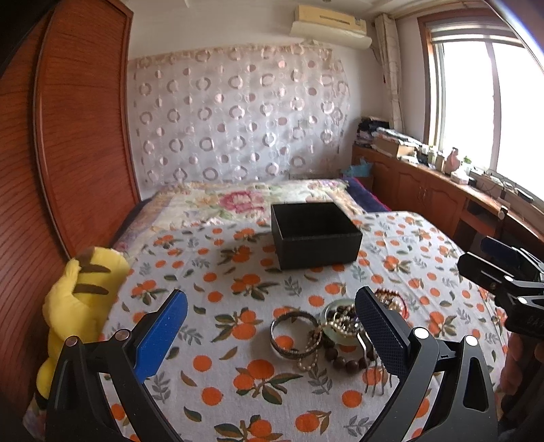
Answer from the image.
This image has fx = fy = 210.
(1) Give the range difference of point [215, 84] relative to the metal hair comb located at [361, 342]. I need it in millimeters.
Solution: ~1433 mm
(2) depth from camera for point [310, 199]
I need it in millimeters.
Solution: ~1241 mm
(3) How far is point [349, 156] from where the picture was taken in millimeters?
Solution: ~2182 mm
